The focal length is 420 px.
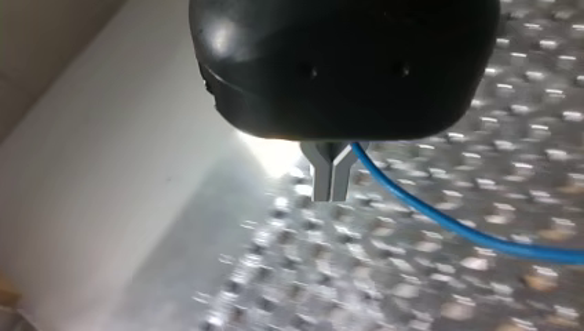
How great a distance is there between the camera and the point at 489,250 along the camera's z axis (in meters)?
0.16

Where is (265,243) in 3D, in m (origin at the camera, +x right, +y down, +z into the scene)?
(-0.015, 0.031, 0.199)

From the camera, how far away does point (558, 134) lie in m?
0.17

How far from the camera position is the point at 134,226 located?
24.3 centimetres

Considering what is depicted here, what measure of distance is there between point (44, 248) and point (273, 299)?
174mm

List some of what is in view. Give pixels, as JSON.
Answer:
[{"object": "cable", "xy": [441, 224]}]

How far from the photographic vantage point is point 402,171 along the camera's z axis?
0.19 metres

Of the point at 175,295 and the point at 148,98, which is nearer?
the point at 175,295

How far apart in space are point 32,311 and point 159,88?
0.17 metres

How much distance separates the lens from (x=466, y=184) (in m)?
0.18

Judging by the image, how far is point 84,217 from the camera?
268 mm

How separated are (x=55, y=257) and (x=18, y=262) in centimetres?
3.5

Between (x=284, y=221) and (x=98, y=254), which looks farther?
(x=98, y=254)

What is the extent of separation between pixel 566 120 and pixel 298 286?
131 mm

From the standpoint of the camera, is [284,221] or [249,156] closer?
[284,221]

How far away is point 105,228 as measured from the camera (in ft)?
0.83

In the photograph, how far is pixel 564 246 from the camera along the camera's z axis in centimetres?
14.8

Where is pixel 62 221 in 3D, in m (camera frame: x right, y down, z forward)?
(-0.154, 0.028, 0.276)
